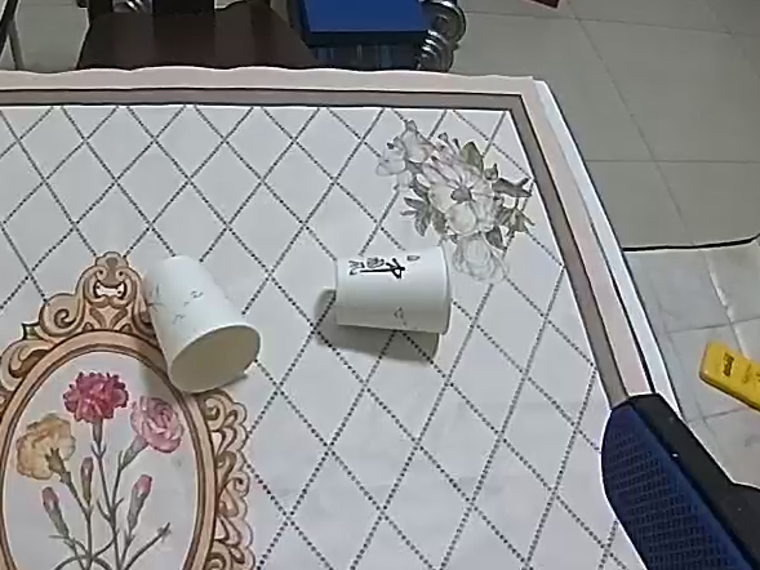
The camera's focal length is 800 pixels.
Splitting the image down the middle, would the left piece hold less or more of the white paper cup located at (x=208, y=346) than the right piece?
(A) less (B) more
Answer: B
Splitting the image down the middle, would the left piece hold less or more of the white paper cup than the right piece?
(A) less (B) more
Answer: B
